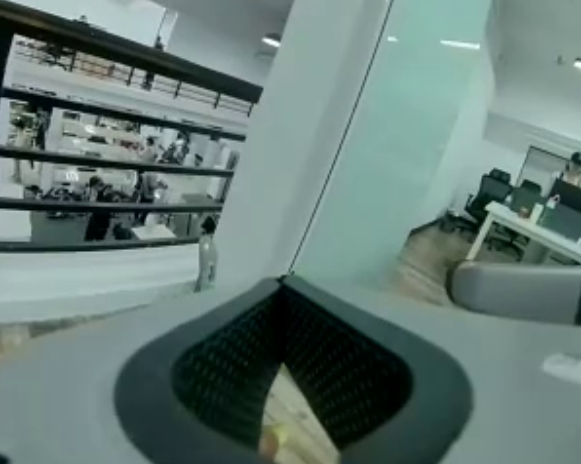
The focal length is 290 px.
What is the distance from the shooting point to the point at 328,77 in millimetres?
826

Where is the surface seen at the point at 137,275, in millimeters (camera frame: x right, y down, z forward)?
(-621, 207, 1170)

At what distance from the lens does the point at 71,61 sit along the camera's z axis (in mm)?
4023

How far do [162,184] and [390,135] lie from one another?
4.637 metres

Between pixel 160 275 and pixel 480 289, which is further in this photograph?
pixel 160 275

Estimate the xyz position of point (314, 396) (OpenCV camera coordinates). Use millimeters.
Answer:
(9, 57, 102)

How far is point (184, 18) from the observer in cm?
412.8

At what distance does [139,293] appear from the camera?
114.8 centimetres

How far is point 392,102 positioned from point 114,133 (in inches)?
241.12

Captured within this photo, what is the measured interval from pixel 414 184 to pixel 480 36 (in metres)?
0.931

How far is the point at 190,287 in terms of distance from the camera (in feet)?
4.369

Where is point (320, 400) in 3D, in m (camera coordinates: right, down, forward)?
(0.010, 0.057, 0.099)

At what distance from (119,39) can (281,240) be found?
833mm

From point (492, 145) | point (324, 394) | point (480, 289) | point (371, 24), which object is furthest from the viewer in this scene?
point (492, 145)

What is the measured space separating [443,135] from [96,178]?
17.950ft

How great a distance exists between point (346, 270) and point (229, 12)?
547.8 centimetres

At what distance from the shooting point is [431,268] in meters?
2.842

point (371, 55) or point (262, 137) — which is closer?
point (371, 55)

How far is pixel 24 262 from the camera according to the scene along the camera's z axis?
0.887 m

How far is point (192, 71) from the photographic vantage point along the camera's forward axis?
2.870 feet

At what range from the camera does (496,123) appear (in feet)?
14.767

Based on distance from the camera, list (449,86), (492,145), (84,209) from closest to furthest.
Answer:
(84,209) < (449,86) < (492,145)

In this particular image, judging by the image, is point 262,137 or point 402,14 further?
point 262,137
